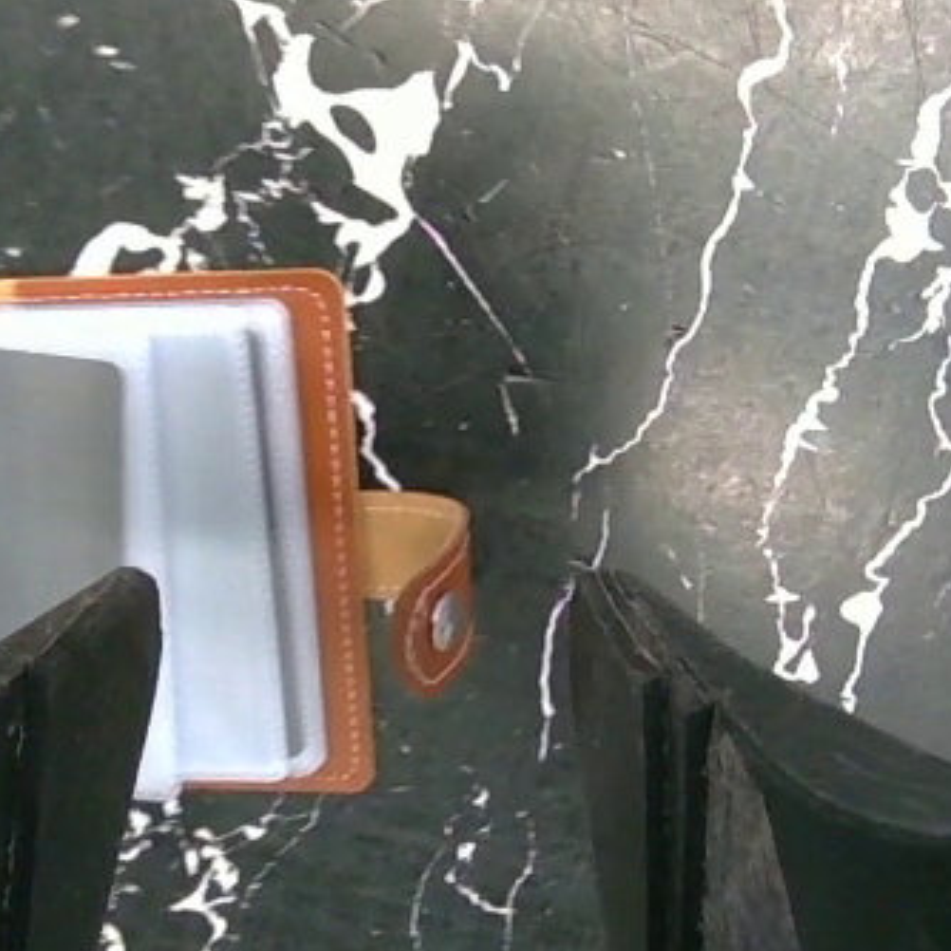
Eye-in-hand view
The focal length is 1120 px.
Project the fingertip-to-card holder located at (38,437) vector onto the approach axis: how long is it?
53 mm
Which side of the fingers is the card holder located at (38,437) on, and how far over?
Left: 61 mm
